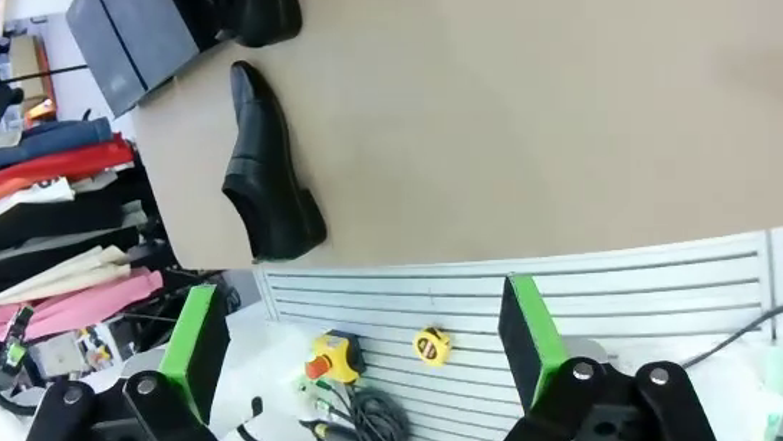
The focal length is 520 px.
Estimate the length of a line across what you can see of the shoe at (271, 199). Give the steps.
Physical size: about 23.0 cm
Edges: (233, 99), (293, 257)
Apparent size = sqrt((293 - 233)^2 + (257 - 99)^2) = 169 px
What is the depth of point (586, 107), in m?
0.391
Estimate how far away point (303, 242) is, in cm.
65.7
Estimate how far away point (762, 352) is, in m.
0.400
